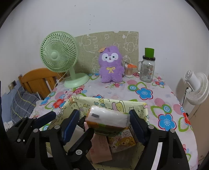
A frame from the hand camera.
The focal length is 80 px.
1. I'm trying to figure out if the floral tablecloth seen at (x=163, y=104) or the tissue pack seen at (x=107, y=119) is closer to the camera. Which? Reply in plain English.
Going with the tissue pack.
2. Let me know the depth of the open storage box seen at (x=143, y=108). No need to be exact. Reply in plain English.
I'd estimate 15 cm.
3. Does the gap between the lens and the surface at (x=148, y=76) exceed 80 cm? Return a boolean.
false
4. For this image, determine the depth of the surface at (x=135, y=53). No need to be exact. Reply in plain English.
Roughly 45 cm from the viewpoint.
